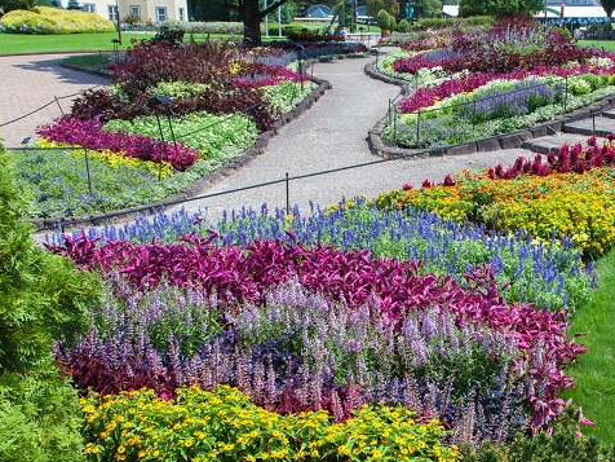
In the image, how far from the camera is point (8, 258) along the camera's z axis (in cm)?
296

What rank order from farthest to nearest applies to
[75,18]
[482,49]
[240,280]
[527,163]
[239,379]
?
[75,18], [482,49], [527,163], [240,280], [239,379]

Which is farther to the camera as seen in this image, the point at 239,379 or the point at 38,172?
the point at 38,172

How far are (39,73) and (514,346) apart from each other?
23.8m

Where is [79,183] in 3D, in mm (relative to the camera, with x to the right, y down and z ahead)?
(-2956, -629, 9870)

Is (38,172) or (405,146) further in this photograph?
(405,146)

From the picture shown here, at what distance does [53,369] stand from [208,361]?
1.39 meters

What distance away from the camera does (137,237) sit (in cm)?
711

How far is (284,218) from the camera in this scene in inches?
296

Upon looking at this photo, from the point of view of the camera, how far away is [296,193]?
9909 mm

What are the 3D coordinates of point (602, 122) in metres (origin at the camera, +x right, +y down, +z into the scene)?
(5.41, -1.99, 12.97)

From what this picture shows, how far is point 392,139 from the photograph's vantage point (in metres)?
12.5

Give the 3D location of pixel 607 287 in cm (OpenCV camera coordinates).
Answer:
(250, 48, 591)

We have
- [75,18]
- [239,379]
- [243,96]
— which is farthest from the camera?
[75,18]

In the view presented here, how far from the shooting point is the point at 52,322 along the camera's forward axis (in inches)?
128

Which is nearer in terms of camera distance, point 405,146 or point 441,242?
point 441,242

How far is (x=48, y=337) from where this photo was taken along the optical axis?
3097 millimetres

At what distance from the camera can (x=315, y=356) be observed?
436 cm

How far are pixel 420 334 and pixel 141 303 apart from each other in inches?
73.2

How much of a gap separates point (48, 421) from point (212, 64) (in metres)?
14.6

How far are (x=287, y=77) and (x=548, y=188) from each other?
13.3 metres

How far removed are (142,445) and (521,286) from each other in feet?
10.4

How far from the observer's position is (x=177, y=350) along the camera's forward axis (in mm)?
4591
